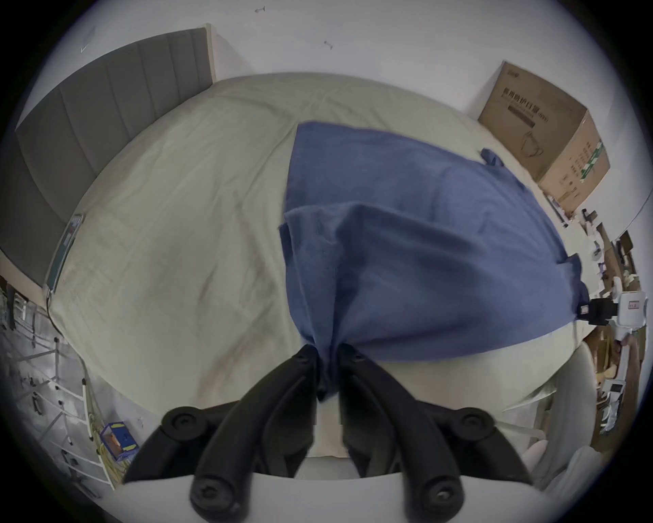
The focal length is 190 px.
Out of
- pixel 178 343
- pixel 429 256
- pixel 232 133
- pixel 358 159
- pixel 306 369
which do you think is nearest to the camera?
pixel 306 369

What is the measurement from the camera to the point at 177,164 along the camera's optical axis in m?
0.22

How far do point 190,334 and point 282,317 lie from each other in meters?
0.08

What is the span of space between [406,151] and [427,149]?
0.06m

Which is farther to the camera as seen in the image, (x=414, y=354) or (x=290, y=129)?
(x=290, y=129)

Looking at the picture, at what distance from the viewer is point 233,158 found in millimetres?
223

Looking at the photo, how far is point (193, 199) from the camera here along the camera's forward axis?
0.606 ft

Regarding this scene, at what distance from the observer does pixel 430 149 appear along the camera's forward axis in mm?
287

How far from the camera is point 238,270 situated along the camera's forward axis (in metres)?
0.15

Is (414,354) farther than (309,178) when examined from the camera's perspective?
No

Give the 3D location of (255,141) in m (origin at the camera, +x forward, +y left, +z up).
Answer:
(0.247, 0.110, 0.186)

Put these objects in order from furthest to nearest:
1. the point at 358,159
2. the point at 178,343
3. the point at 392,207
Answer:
the point at 358,159, the point at 392,207, the point at 178,343

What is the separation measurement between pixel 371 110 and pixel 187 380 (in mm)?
559

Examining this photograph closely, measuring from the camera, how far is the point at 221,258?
15.4cm

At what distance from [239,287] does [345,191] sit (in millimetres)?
146

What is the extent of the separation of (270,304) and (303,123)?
1.029 ft

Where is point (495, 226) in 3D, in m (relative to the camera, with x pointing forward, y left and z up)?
(0.214, -0.252, 0.053)

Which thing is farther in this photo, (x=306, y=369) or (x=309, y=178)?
(x=309, y=178)

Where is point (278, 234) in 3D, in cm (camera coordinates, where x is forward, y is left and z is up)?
(16.9, 4.3, 2.5)

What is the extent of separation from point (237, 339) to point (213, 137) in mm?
335

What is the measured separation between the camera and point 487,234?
0.21m

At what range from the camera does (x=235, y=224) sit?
17.2cm

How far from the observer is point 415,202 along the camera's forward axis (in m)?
0.21
